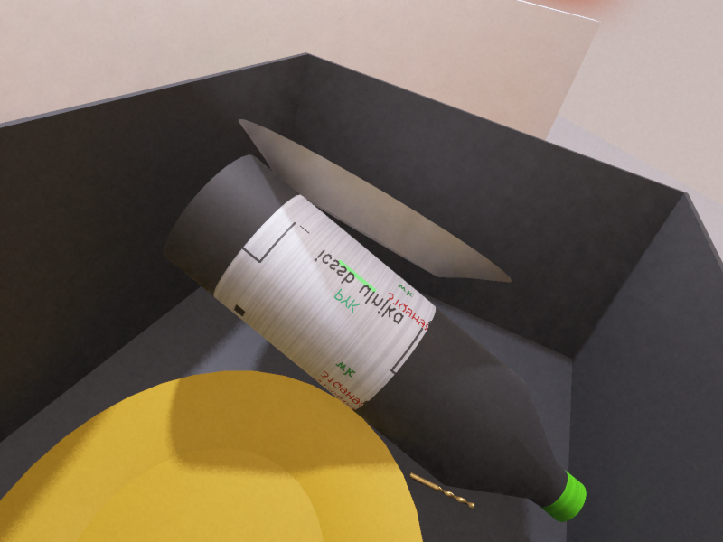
**i need the depth for the surface at (443, 531)
[A] 54 cm
[B] 38 cm**
[B]

**For this image, determine the depth of the plate at (370, 210).
[A] 15 cm
[B] 30 cm
[C] 21 cm**
[B]

**depth of the surface at (136, 311)
[A] 26 cm
[B] 72 cm
[C] 119 cm
[D] 44 cm**
[D]

**What's the as-the-crow-flies distance from the surface at (136, 311) to the plate at (370, 210)?
[A] 17 cm
[B] 36 cm
[C] 53 cm
[D] 25 cm**
[D]

**How much distance separates the camera from the bottle at (368, 337)?
[A] 30 cm
[B] 18 cm
[C] 7 cm
[D] 11 cm**
[A]

**How much is the distance from the surface at (5, 504) to the bottle at (368, 337)?
[A] 35 cm
[B] 24 cm**
[B]

